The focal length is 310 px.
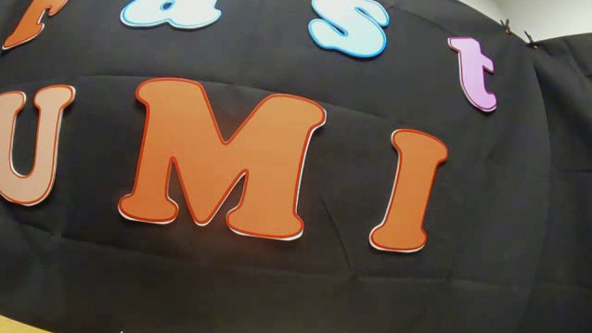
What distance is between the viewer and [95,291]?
1.633ft

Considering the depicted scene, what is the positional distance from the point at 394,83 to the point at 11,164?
956 millimetres

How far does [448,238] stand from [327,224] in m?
0.367

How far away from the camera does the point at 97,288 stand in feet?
1.641

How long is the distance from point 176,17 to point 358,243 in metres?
0.740

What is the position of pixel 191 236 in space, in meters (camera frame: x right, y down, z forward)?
(-0.211, 0.155, 0.558)

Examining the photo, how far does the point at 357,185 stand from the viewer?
0.651 meters

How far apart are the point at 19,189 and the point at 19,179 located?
28 mm

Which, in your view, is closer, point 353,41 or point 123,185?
point 123,185

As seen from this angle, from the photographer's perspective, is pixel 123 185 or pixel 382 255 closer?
pixel 123 185

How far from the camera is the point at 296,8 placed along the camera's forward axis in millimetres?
658

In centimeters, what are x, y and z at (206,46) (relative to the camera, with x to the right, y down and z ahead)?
(-18.4, -31.3, 59.5)

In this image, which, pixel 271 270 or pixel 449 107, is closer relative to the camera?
pixel 271 270

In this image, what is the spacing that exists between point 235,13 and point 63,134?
49.9 centimetres

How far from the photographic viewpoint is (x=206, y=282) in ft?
1.834

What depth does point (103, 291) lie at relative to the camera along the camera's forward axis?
0.503m

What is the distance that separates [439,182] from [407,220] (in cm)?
14.8

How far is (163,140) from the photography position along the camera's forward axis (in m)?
0.552

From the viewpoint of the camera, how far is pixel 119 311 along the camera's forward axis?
20.05 inches

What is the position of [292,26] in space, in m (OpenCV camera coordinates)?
(0.003, -0.390, 0.648)

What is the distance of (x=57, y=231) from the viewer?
1.601ft
